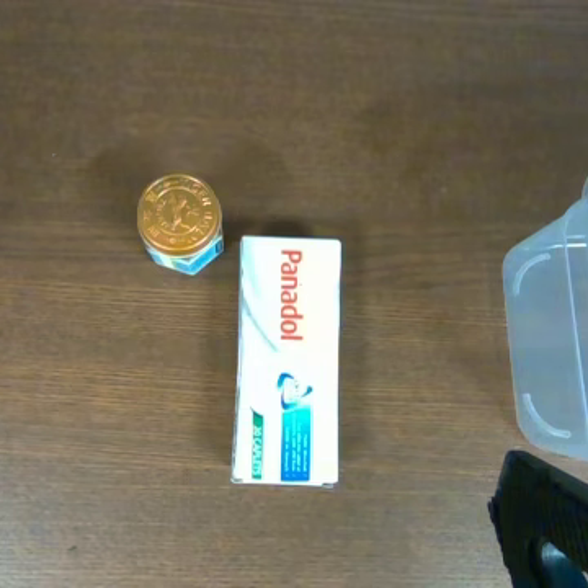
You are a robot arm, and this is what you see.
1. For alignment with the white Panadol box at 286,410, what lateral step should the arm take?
Right 2.1 centimetres
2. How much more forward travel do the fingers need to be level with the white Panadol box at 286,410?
About 13.3 centimetres
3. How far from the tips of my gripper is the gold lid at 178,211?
About 17.3 centimetres
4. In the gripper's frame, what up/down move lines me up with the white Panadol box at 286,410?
Down 8.9 centimetres
